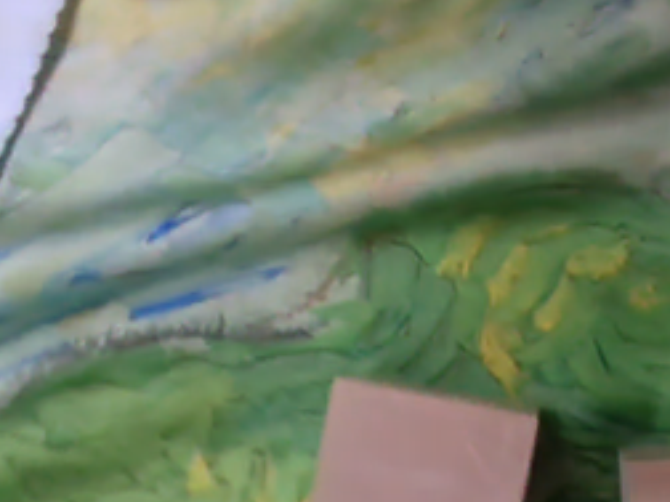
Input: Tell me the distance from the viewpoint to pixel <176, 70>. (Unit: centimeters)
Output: Approx. 40.2 centimeters.
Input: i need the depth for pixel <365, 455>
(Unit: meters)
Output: Approx. 0.332 meters.
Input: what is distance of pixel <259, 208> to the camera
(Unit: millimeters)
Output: Approx. 378 millimeters.
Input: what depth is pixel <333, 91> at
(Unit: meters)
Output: Approx. 0.399 meters.
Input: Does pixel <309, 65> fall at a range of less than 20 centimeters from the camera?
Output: No.
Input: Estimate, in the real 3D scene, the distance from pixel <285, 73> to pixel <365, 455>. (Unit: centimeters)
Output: Approx. 13.3 centimeters.
